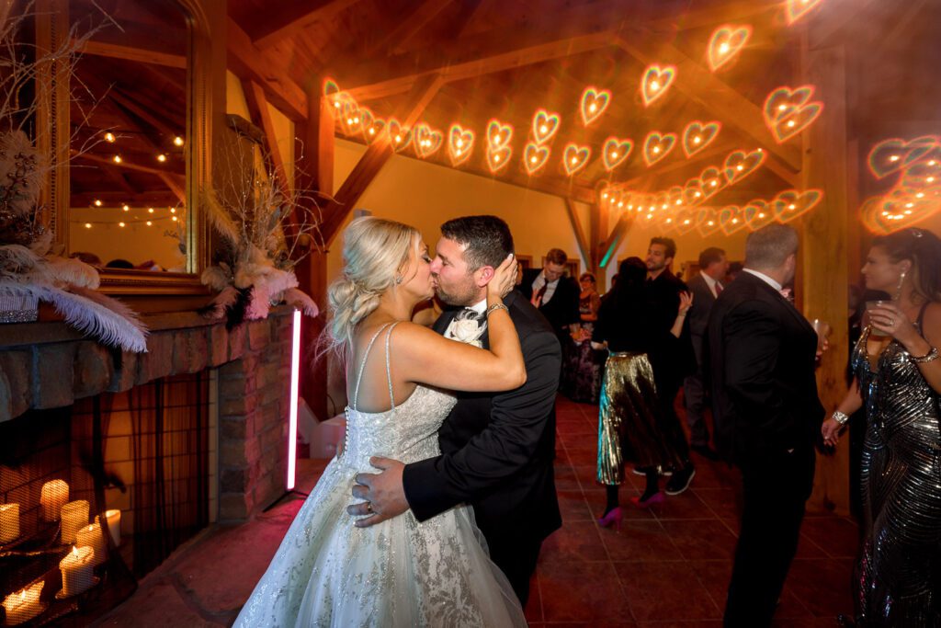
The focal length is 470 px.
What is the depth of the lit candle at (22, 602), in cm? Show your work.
Edge pixels: (0, 605), (45, 583)
Actual span: about 20.9 cm
Span in pixels = sqrt((45 - 0)^2 + (605 - 583)^2) = 50 px
Distance from the camera = focal length * actual span / span in pixels = 470 * 20.9 / 50 = 196.5 cm
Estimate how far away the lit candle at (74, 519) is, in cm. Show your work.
Edge pixels: (73, 500), (73, 543)
Actual span: about 20.0 cm
Span in pixels = 543 - 500 = 43 px
Distance from the camera = focal length * actual span / span in pixels = 470 * 20.0 / 43 = 218.6 cm
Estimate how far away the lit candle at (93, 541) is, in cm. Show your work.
Edge pixels: (97, 521), (97, 564)
Actual span: about 20.9 cm
Span in pixels = 564 - 521 = 43 px
Distance from the camera = focal length * actual span / span in pixels = 470 * 20.9 / 43 = 228.4 cm
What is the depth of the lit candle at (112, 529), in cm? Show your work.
Edge pixels: (115, 508), (115, 546)
Actual span: about 20.2 cm
Span in pixels = 546 - 508 = 38 px
Distance from the camera = focal length * actual span / span in pixels = 470 * 20.2 / 38 = 249.8 cm
